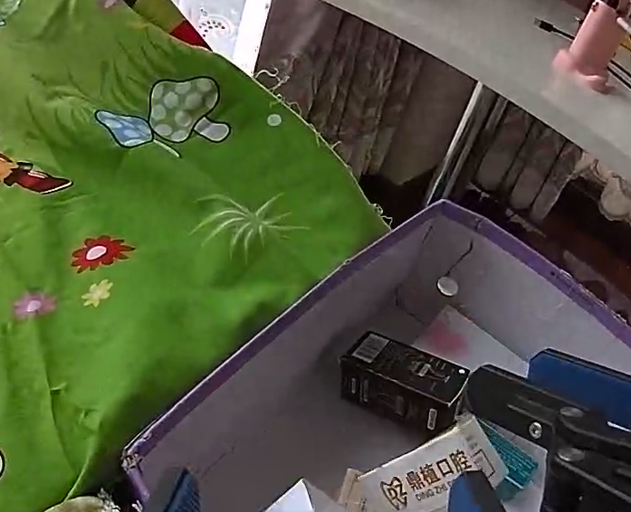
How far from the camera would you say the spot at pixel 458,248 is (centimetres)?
Roughly 42.4 cm from the viewpoint.
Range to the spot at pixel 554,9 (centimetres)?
Its depth is about 78.1 cm.
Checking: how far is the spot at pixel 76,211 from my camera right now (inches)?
Close to 12.8 in.
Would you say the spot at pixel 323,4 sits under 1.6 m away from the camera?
Yes
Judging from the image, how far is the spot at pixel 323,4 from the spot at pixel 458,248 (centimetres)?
Looks like 68.4 cm.
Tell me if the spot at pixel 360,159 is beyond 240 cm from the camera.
No
